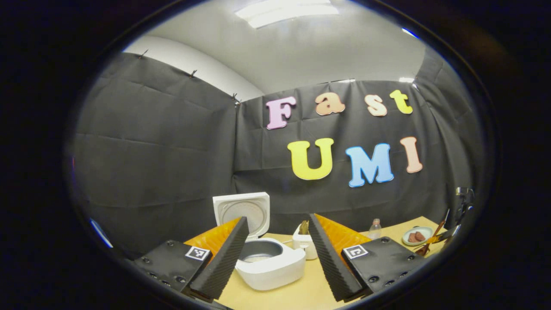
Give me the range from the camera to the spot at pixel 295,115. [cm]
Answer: 117.4
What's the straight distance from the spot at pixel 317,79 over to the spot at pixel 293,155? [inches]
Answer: 101.8
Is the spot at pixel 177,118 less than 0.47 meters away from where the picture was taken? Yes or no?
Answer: no
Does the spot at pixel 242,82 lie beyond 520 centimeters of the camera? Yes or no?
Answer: no
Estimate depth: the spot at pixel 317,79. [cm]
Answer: 253.4
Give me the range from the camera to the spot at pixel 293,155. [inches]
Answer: 42.7
